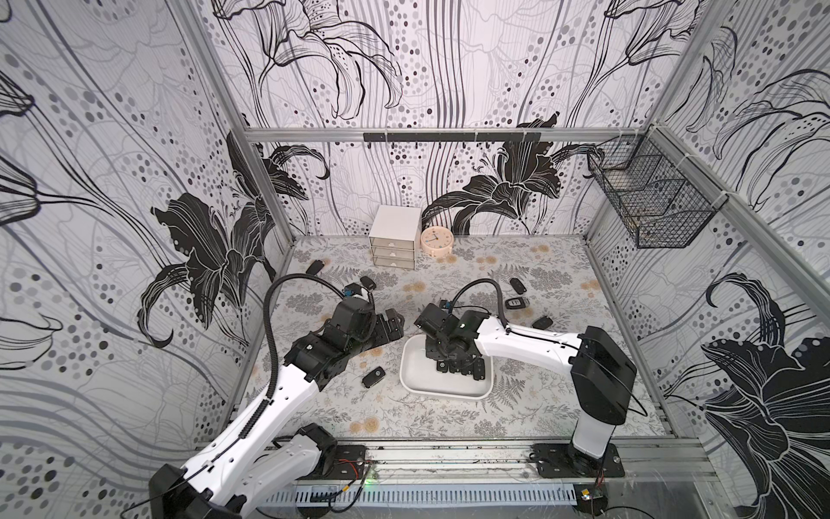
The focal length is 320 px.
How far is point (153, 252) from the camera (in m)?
0.645
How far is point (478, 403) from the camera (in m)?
0.841
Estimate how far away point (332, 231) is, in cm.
125.4
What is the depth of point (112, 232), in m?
0.555
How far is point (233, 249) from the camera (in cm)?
91.5
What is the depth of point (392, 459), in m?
0.769
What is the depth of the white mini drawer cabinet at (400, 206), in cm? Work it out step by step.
Endpoints: (379, 204), (420, 208)
True span: about 15.2 cm
Apparent span = sqrt((420 - 379)^2 + (208 - 204)^2) = 41 px
Depth = focal length * true span / apparent span = 320 * 15.2 / 41 = 118.6 cm
